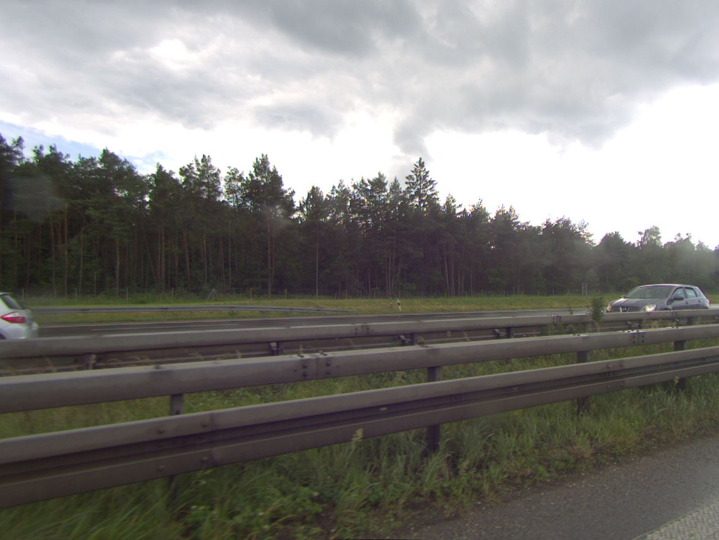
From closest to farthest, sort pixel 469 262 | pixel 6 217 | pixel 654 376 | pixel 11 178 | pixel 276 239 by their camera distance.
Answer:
1. pixel 654 376
2. pixel 11 178
3. pixel 6 217
4. pixel 276 239
5. pixel 469 262

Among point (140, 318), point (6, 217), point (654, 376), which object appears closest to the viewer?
point (140, 318)

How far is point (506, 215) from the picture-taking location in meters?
67.1

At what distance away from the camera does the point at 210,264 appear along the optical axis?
4684 cm

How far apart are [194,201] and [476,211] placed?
122 ft

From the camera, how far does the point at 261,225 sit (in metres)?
51.4

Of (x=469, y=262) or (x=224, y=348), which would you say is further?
(x=469, y=262)

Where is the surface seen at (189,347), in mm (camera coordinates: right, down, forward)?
(-1949, 858, 5174)

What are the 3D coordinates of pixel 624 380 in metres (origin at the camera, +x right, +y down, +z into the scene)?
(3.15, 1.26, 5.12)

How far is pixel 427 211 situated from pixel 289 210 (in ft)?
63.9

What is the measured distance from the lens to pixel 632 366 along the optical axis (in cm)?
452

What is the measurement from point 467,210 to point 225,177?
32.8 meters

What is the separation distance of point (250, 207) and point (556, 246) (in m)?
53.7

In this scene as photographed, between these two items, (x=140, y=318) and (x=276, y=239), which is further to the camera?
(x=276, y=239)

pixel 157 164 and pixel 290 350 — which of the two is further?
pixel 157 164

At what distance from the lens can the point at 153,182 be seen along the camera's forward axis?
4158 centimetres

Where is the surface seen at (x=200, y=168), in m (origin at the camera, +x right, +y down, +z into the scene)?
(-17.34, -10.68, 49.19)

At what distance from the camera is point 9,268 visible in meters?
38.2

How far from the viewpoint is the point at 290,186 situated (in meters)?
47.9

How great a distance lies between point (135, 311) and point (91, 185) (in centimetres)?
5010

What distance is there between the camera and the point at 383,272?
58.6 meters

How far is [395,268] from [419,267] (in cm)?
377

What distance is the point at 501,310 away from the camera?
720 centimetres
